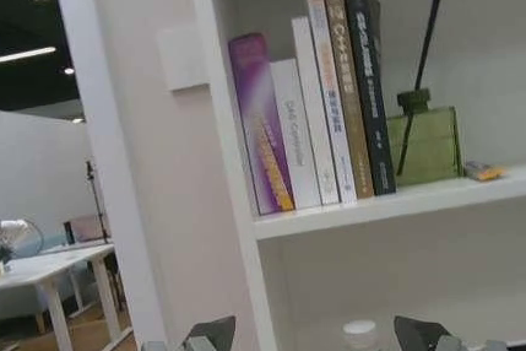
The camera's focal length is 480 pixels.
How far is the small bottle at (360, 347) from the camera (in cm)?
55.3
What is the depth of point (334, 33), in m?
0.531
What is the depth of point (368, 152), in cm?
54.9
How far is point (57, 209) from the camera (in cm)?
540.6
